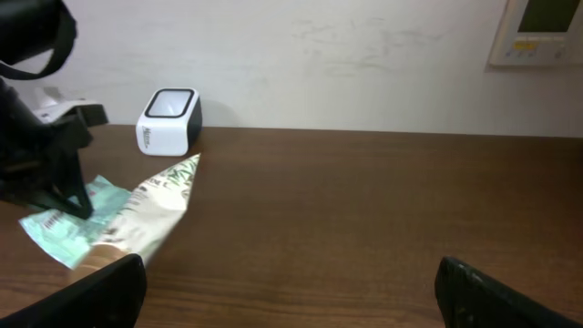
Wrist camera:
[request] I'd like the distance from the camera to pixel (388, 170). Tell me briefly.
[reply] It's roughly 0.485 m from the lens.
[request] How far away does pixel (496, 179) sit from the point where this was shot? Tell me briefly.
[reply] 0.462 m.
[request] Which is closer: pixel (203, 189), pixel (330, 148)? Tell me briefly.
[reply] The nearer one is pixel (203, 189).
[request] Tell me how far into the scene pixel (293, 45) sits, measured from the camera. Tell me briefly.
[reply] Somewhere near 0.554 m.
